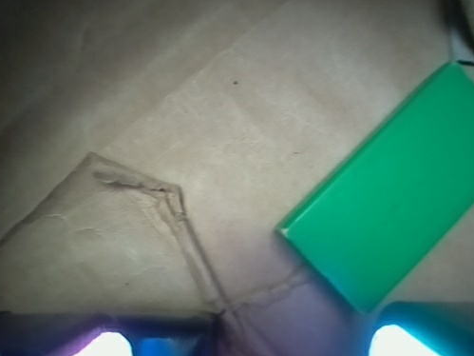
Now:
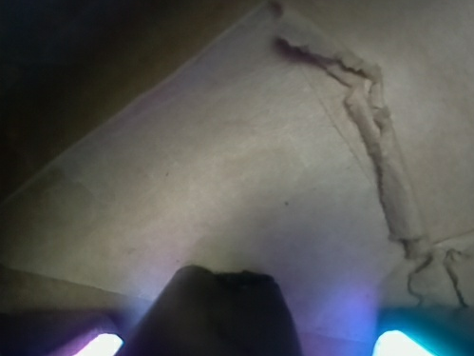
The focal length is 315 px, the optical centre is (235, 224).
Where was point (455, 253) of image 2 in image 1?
[251, 305]
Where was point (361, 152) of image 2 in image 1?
[174, 243]
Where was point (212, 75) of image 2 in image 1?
[65, 199]
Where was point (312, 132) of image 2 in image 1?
[139, 233]
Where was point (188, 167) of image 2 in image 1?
[55, 266]
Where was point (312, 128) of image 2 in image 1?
[139, 229]
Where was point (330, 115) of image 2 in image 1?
[150, 219]
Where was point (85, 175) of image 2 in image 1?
out of view
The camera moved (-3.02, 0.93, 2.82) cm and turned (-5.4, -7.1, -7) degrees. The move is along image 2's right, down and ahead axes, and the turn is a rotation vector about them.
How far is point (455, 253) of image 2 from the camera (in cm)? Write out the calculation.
Match in image 1: (251, 305)
Lens distortion: too large to triangulate
Depth by eye ≈ 5.8 cm
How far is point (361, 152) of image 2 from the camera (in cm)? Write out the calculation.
Match in image 1: (174, 243)
Lens distortion: small
Corrected for the turn = (174, 243) rotated by (5.4, 7.1, 7) degrees = (214, 208)
Shift in x = 214 - 361 = -147 px
Pixels from centre = 214 - 235 = -21 px
Depth = (focal length × move right - pixels from centre × move ahead) / shift = (315 × (-3.02) - (-21) × 2.82) / (-147) = (-951.3 - (-59.22)) / (-147) = -892.08 / (-147) = 6.1 cm
